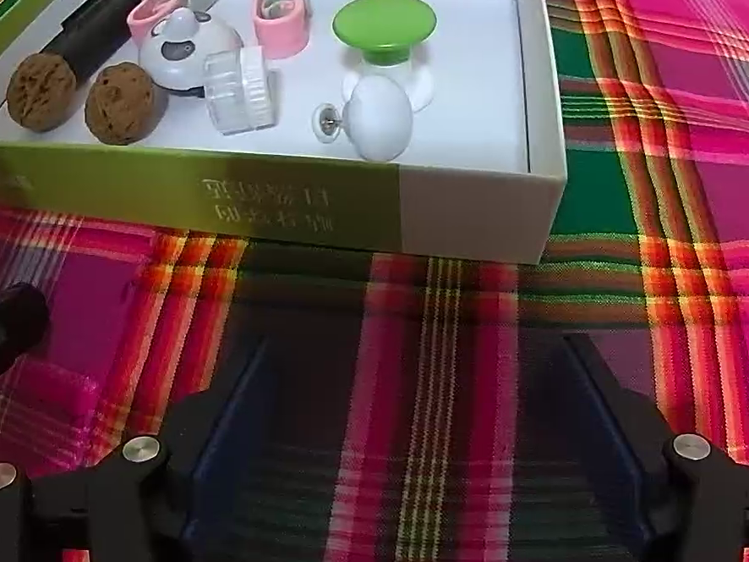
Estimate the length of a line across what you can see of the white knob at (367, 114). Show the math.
Real size ~ 2.1 cm
Opposite edges: (342, 114), (412, 114)
Size in the image = 412 - 342 = 70 px
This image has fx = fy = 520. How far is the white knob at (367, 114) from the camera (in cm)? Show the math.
Distance = focal length * real size / size in the image = 520 * 2.1 / 70 = 15.6 cm
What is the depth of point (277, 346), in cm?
12.6
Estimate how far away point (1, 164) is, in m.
0.132
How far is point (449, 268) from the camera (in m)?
0.138
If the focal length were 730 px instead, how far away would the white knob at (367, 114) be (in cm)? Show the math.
Distance = focal length * real size / size in the image = 730 * 2.1 / 70 = 21.9 cm
